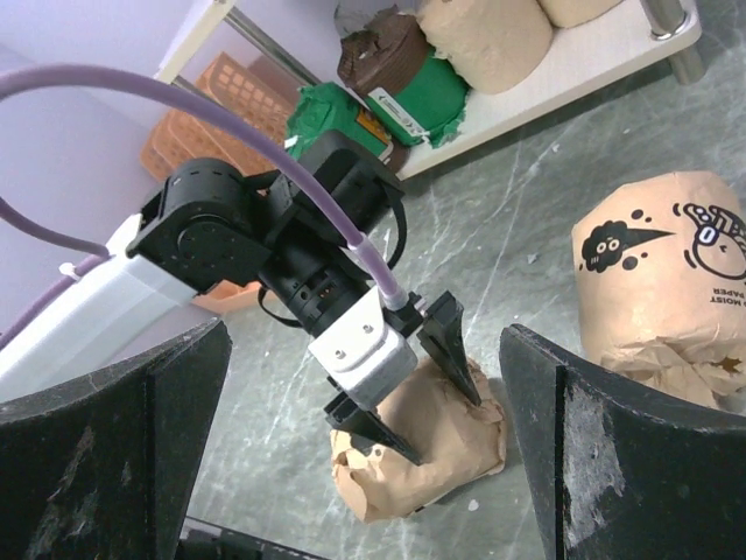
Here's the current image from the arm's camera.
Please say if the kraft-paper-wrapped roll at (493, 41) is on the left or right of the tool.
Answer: Right.
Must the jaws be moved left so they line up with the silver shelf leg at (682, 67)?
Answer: No.
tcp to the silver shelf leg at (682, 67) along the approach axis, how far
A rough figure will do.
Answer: 34 cm.
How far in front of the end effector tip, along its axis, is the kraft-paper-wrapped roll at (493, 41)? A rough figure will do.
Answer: 41 cm.
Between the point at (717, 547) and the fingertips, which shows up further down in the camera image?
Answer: The point at (717, 547).
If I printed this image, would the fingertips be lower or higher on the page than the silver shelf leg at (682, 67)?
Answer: Lower.
